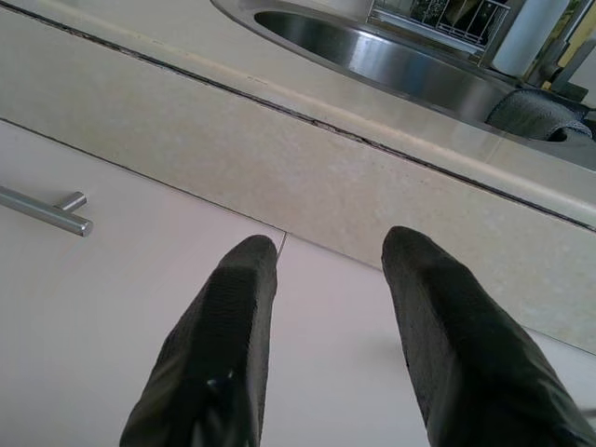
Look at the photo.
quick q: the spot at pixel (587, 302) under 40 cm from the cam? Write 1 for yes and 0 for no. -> 1
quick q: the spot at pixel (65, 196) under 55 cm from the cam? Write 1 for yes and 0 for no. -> 1
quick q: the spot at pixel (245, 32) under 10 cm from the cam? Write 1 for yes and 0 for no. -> 0
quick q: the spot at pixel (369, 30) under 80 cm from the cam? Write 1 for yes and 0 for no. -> 1
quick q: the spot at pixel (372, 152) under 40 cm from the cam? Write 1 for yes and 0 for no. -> 1
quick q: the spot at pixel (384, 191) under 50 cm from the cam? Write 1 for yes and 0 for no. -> 1
